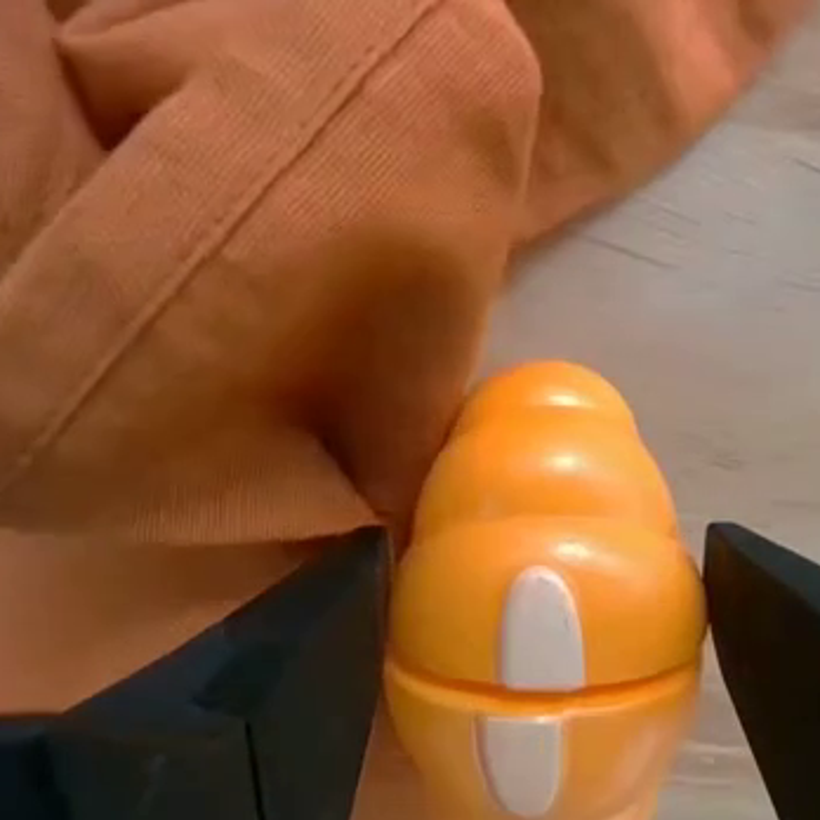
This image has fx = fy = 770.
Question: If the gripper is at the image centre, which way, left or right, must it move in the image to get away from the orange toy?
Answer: Left.

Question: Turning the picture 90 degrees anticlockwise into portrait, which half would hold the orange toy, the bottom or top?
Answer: Top.

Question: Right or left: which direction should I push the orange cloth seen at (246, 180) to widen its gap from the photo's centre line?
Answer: Left.

